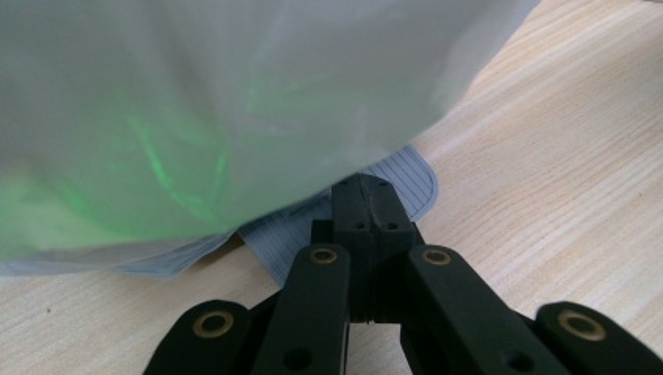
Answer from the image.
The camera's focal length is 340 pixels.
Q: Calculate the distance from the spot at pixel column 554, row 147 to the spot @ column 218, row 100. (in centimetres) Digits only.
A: 14.4
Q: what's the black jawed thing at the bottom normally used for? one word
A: gripping
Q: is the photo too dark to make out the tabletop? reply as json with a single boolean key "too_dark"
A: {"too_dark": false}
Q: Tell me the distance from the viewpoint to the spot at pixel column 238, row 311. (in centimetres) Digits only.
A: 6.0
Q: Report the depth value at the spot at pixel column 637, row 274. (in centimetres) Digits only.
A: 12.6
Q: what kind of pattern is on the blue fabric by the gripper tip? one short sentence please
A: it has thin dark parallel stripes.
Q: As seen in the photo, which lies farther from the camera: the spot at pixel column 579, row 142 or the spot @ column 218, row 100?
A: spot at pixel column 579, row 142
